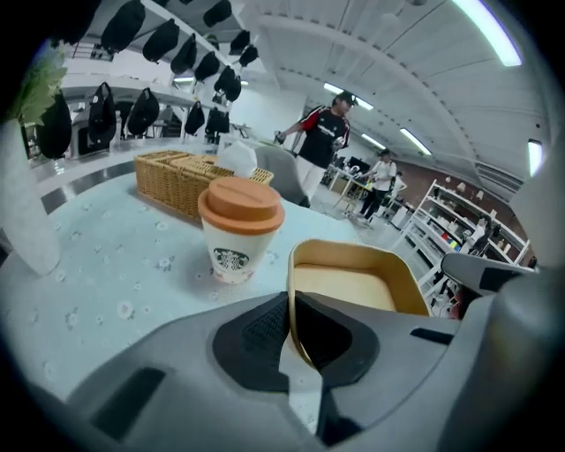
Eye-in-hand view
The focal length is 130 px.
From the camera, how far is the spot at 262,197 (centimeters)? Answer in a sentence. The spot at 262,197 sits about 11.2 centimeters away.
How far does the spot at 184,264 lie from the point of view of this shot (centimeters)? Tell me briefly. About 15.1 centimeters.
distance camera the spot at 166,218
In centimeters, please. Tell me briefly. Roughly 19.5 centimeters.
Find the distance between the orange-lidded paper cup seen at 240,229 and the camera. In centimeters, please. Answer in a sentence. I'd estimate 9.7 centimeters.
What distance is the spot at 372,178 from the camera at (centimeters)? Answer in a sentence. I'd say 226.3 centimeters.
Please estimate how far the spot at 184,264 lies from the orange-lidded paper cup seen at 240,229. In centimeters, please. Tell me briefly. Roughly 12.7 centimeters in a straight line.
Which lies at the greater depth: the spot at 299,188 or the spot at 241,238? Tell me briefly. The spot at 299,188, by depth.
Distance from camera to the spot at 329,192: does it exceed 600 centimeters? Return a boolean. False
